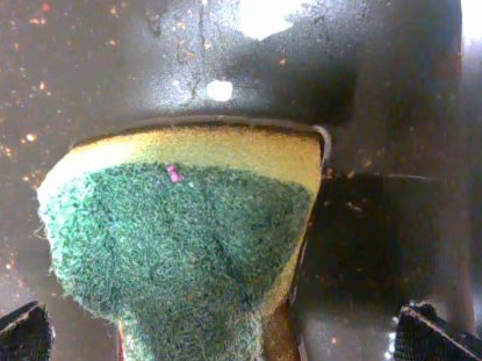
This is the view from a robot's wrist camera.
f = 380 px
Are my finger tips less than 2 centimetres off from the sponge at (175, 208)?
No
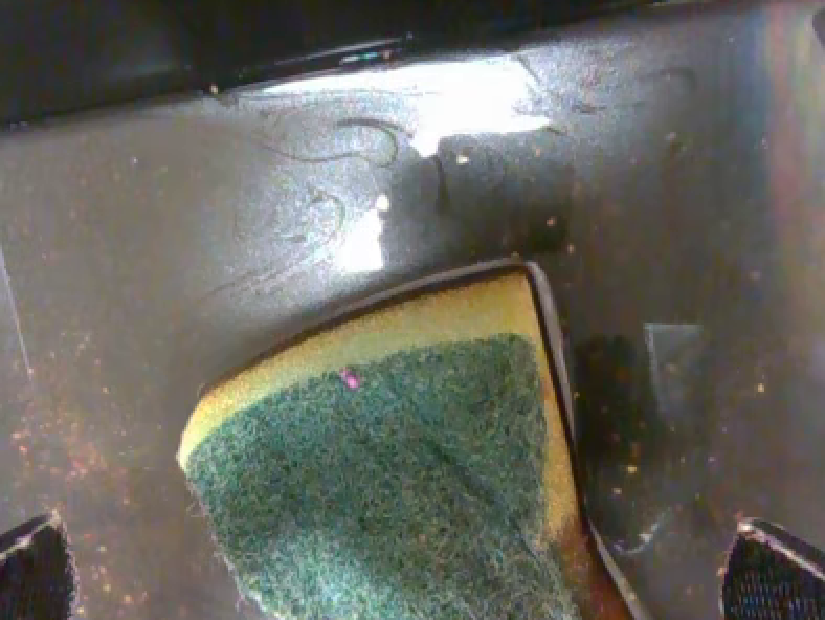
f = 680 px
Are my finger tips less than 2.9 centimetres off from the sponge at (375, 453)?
Yes
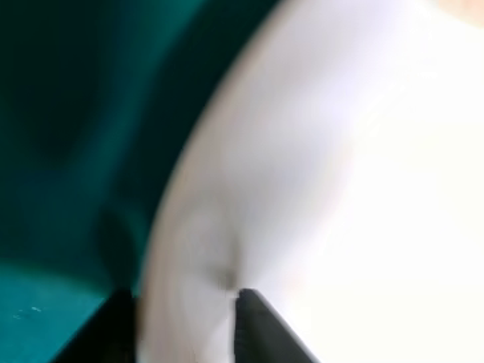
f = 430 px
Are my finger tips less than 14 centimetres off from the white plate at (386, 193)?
Yes
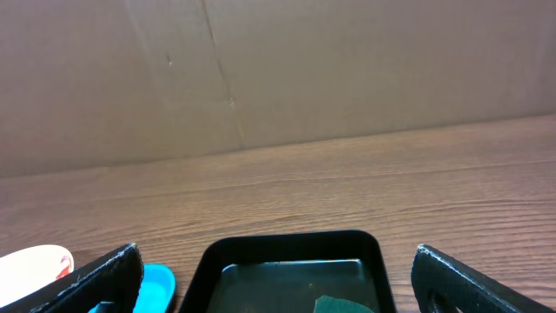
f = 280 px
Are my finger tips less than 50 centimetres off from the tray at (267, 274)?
Yes
